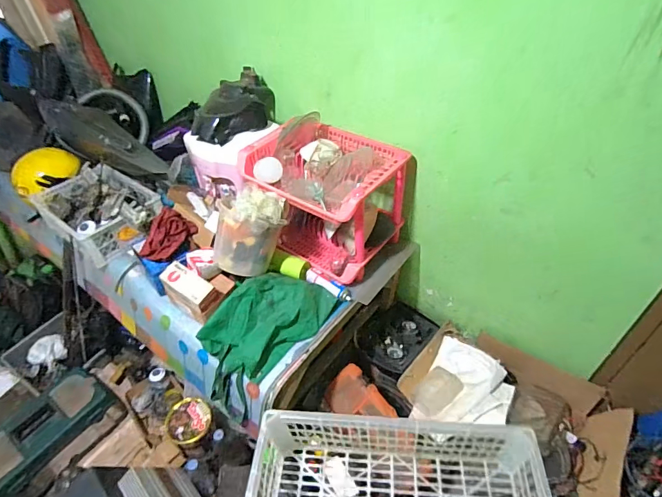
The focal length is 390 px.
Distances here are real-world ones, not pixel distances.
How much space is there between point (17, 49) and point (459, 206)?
2.168m

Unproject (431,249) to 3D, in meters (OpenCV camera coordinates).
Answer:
(0.355, 0.003, 1.373)

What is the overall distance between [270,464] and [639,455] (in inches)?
43.94

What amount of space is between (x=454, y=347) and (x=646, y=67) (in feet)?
3.253

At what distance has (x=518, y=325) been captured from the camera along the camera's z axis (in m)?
1.349

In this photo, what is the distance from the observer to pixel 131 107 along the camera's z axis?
5.692ft

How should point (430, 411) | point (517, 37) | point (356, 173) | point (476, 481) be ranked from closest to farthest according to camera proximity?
1. point (476, 481)
2. point (517, 37)
3. point (356, 173)
4. point (430, 411)

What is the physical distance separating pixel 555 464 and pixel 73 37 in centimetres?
248.7

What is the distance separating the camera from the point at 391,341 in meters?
1.524

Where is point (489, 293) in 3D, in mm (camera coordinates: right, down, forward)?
(547, 154, 1335)

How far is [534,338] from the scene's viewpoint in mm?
1343

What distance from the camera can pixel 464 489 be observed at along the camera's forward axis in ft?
2.087

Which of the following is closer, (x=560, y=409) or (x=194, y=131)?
(x=194, y=131)

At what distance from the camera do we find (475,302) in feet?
4.576

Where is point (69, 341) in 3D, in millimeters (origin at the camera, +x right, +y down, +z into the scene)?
(-1158, 413, 1718)

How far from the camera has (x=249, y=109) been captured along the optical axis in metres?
1.281

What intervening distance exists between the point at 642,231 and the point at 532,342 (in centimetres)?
57.8

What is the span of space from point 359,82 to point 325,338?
0.773 m

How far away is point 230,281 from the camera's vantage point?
1.262 m

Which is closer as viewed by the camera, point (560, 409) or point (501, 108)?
point (501, 108)

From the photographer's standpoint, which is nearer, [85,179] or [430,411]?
[430,411]

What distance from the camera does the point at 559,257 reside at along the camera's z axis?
1.082 metres

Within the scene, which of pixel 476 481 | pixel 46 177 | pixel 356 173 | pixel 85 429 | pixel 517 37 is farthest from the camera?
pixel 46 177
